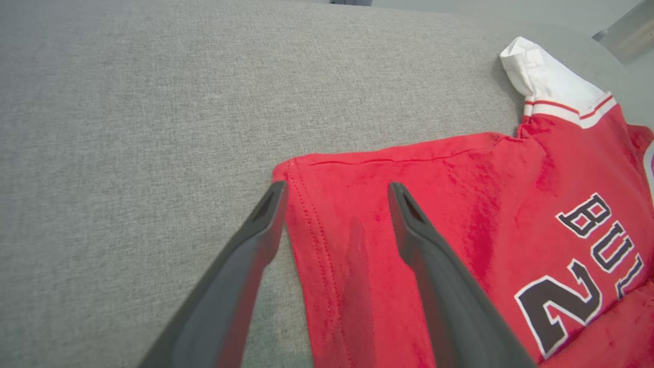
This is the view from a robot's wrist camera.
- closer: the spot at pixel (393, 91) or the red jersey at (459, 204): red jersey at (459, 204)
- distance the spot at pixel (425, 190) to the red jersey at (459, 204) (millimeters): 27
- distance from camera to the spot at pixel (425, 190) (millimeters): 181
